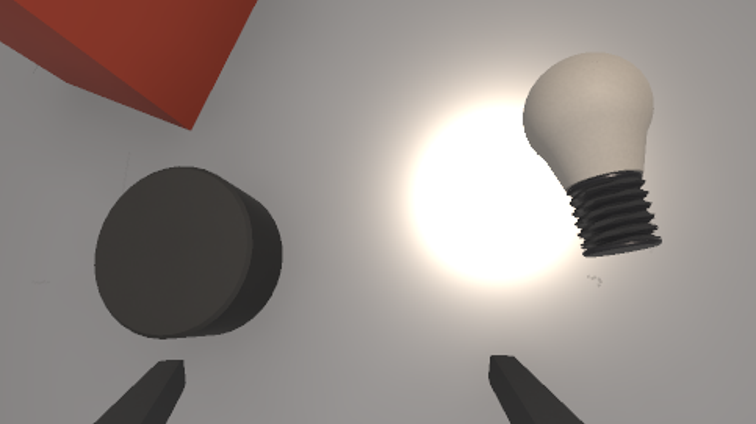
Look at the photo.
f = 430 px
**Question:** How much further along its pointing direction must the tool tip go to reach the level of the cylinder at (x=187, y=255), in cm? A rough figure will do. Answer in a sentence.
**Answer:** Depth-wise, along the approach, the cylinder at (x=187, y=255) lies in front of the fingers by 1 centimetre.

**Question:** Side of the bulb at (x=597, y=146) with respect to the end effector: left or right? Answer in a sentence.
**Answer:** In the photo, the bulb at (x=597, y=146) is found to the right of the gripper.

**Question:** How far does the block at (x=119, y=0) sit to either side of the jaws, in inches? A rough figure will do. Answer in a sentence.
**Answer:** The lateral move that lines the hand up with the block at (x=119, y=0) is 2 inches left.

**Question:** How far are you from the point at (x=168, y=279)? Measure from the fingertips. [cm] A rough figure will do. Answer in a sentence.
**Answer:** The Euclidean distance from the gripper fingertips to the point at (x=168, y=279) is 5 centimetres.

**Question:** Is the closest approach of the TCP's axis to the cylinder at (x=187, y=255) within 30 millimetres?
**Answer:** Nope

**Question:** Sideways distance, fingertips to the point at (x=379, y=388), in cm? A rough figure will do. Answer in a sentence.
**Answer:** I need to move sideways to line up with the point at (x=379, y=388), and the move is 1 centimetre right.

